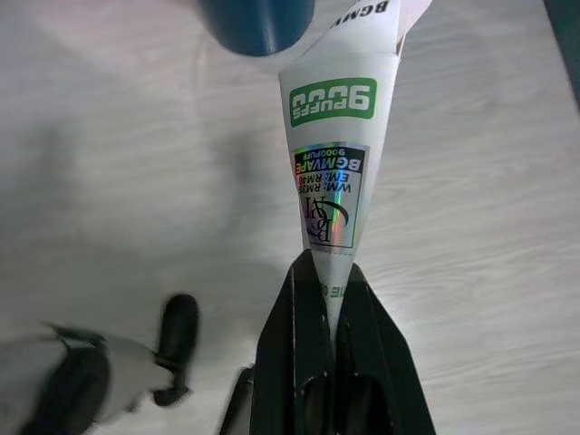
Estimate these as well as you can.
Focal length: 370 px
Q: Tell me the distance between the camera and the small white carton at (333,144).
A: 7.5 centimeters.
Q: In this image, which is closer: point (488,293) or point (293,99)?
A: Point (293,99).
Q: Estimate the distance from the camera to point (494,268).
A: 63.9 centimeters.
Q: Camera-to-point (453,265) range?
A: 64.0 centimeters.
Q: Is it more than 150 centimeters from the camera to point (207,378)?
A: No.
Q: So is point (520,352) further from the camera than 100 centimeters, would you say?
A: No.
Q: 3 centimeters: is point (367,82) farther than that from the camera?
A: Yes.
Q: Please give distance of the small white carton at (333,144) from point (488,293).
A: 66.5 centimeters.
